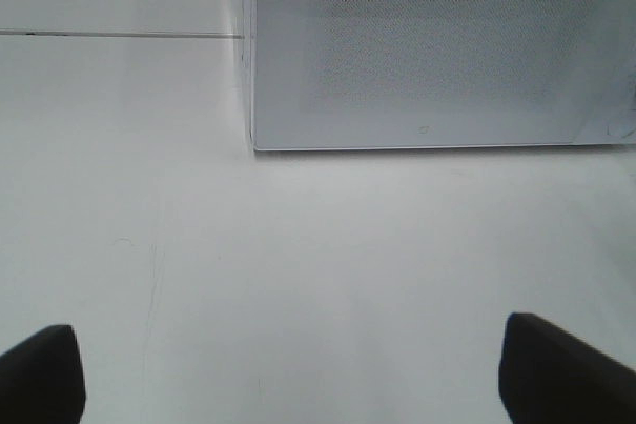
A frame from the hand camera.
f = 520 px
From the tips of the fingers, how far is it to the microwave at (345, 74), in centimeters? about 40.2 cm
